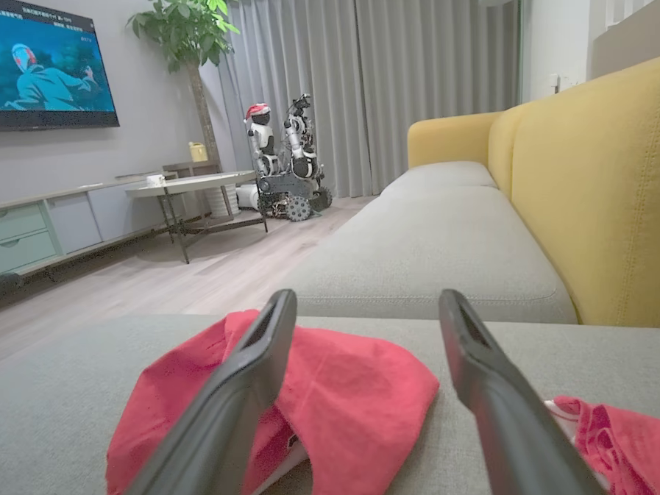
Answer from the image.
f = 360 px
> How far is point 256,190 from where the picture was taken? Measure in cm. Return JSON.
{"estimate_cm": 346.1}
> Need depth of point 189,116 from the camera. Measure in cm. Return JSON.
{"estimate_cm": 351.6}
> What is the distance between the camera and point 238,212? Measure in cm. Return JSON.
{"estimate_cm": 366.9}
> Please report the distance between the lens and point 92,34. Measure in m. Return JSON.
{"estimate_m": 2.615}
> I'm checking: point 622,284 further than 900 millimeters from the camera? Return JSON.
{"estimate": false}
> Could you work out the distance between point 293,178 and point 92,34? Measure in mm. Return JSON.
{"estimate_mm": 1629}
